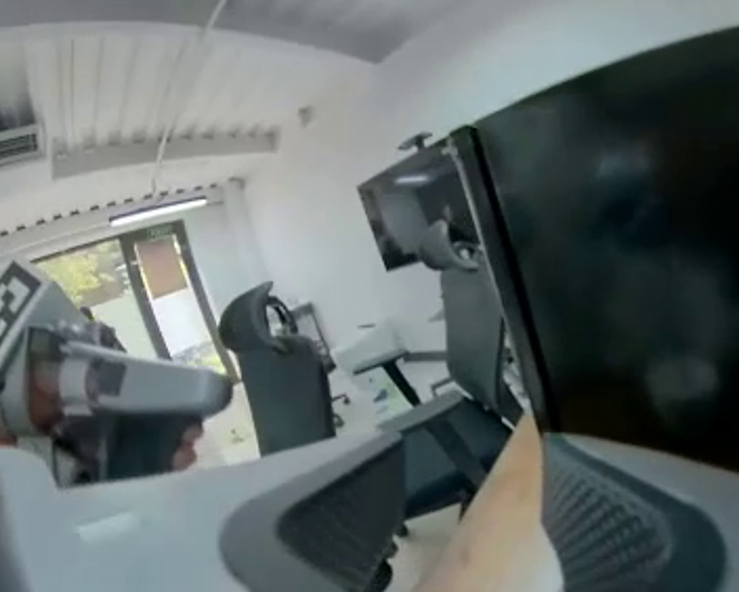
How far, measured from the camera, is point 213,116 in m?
2.801

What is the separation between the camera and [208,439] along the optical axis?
3.252 meters

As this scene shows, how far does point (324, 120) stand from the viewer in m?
3.067

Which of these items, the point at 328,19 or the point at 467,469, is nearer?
the point at 467,469

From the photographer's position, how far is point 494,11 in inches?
60.64

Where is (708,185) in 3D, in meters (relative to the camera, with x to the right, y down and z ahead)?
(0.238, -0.083, 0.134)

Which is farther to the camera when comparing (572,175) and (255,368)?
(255,368)

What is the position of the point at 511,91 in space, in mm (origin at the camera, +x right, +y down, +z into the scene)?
(827, -1329, 1650)

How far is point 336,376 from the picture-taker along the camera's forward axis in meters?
3.479

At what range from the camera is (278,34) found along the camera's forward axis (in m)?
1.784

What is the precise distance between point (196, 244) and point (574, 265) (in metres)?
5.152

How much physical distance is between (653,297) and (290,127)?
4.064 meters

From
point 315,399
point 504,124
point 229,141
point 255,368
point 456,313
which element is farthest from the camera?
point 229,141

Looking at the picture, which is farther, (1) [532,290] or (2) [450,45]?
(2) [450,45]

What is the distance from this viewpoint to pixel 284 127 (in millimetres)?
3554

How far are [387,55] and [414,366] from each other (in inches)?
111.84

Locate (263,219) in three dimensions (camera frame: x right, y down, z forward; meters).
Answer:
(-1.546, -1.074, 4.614)

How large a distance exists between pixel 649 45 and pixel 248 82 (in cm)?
295.3

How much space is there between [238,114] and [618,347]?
11.842 ft

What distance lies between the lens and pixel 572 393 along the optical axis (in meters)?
0.271

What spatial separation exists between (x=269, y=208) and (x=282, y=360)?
403.7cm

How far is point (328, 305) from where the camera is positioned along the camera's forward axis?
395.6cm

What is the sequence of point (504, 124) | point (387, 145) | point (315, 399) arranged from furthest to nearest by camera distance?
point (387, 145)
point (315, 399)
point (504, 124)
